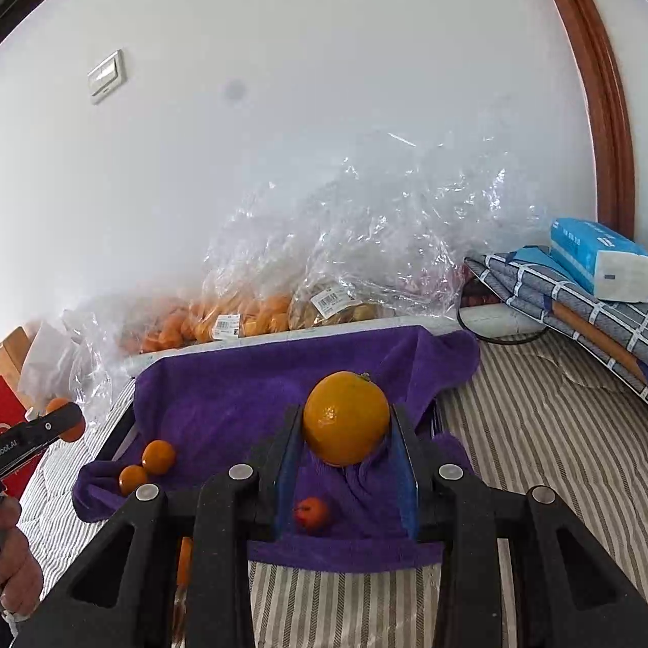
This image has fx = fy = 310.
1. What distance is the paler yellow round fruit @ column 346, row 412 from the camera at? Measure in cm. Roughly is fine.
I'd say 11 cm.
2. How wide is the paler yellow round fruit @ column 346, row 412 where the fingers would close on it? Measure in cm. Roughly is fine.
It's about 3 cm across.
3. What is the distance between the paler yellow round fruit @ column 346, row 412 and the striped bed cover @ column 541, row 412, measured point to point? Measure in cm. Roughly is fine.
About 20 cm apart.
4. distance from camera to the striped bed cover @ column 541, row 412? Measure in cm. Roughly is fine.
22 cm, roughly.
